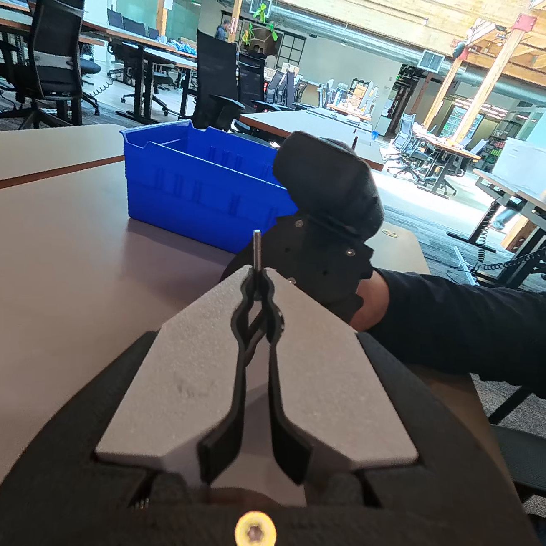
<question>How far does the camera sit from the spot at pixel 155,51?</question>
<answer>3.951 metres</answer>
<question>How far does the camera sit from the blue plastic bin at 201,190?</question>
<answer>0.396 metres</answer>
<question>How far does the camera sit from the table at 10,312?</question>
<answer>0.246 metres</answer>
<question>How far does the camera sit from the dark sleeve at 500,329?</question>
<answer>0.334 metres</answer>
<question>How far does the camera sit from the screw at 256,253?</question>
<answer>0.156 metres</answer>
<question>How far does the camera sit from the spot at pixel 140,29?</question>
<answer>4.832 metres</answer>
